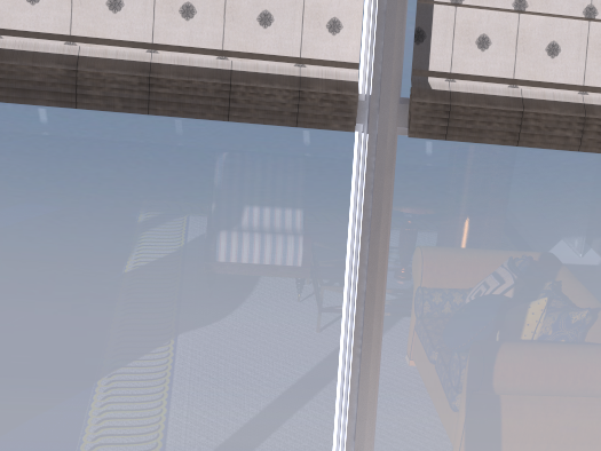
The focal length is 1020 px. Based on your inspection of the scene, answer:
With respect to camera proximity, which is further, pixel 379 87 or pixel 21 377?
pixel 21 377

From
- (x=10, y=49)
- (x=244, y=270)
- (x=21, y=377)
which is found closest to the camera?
(x=10, y=49)

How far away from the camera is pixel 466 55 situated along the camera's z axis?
3640mm

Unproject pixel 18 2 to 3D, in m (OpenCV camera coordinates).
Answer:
(-0.92, -0.73, 3.50)

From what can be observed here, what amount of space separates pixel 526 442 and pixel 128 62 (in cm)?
2359

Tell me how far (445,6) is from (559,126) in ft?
1.94

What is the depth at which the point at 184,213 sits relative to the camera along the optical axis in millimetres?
25684

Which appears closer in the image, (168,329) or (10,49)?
(10,49)

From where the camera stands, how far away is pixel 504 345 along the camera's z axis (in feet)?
84.8

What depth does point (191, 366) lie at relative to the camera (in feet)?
80.8

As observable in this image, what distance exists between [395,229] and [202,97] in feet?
75.6

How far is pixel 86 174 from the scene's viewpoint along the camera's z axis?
25.6 meters

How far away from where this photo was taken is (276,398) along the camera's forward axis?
81.8ft

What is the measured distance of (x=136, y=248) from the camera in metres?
25.1

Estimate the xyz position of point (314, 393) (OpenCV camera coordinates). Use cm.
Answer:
(34, 417, 2512)

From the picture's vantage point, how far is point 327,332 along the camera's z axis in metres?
25.5

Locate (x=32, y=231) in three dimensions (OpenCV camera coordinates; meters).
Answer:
(-6.31, 0.17, 24.74)

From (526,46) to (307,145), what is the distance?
23.5 m

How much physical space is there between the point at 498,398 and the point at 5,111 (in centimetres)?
1415

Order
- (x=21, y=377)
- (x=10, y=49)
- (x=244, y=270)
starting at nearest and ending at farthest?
(x=10, y=49)
(x=21, y=377)
(x=244, y=270)

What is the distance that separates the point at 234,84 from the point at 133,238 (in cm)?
2203

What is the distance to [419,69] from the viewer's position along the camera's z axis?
3626 mm

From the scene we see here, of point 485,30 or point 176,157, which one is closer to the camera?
point 485,30
